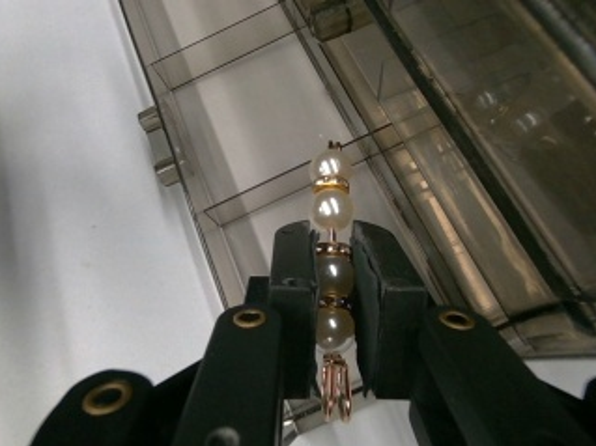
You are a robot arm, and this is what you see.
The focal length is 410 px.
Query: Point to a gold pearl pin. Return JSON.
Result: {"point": [329, 252]}
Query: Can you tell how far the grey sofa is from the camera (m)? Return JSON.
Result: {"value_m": null}
